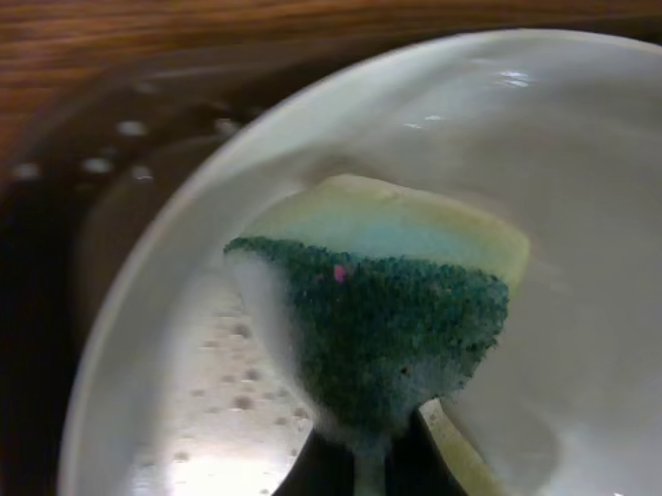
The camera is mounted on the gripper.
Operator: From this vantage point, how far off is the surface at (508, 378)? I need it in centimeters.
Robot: 10.6 centimeters
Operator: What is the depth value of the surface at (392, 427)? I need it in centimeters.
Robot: 7.1 centimeters
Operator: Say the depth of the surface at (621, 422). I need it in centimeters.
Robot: 10.6 centimeters
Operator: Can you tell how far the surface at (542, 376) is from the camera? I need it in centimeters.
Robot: 10.6 centimeters
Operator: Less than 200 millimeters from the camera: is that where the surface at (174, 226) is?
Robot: yep
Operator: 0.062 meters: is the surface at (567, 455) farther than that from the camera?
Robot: yep
